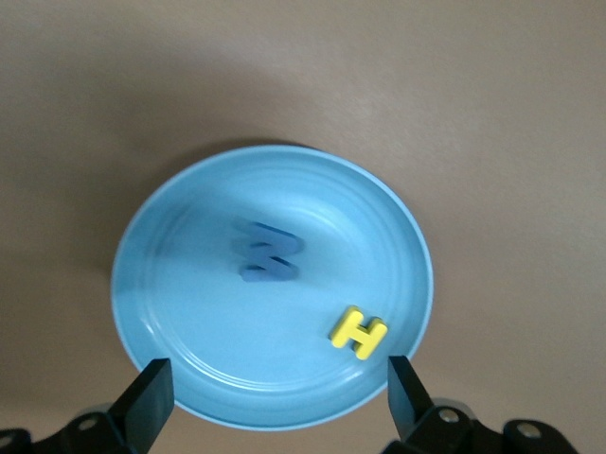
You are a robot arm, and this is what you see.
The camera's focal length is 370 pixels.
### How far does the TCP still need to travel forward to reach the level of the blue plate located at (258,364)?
That'd be 9.1cm.

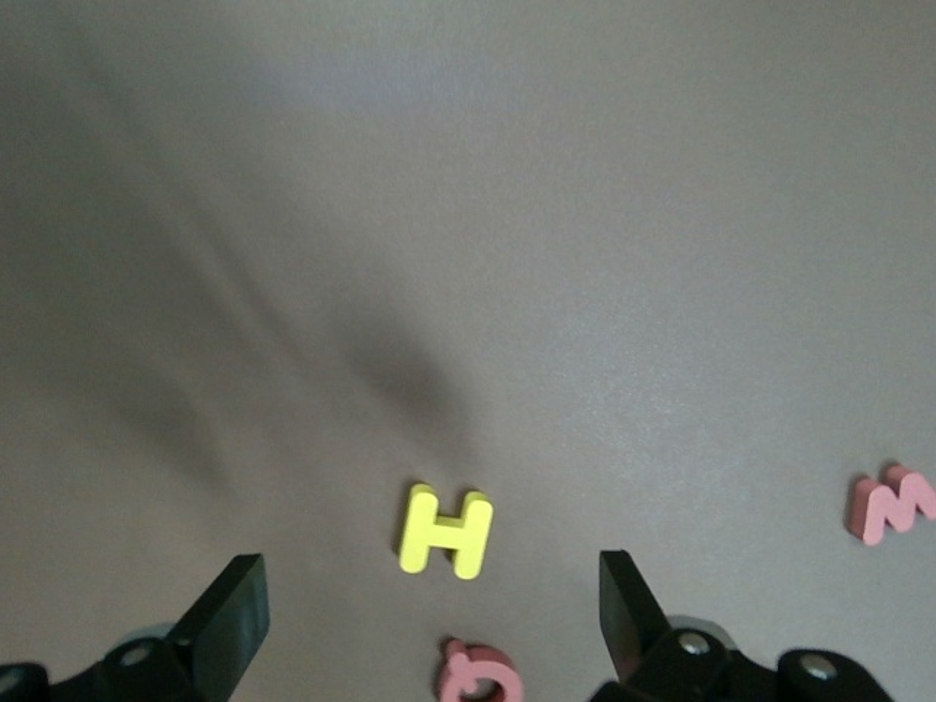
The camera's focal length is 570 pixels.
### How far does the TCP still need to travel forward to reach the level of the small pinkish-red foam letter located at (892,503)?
That'd be 6.3cm.

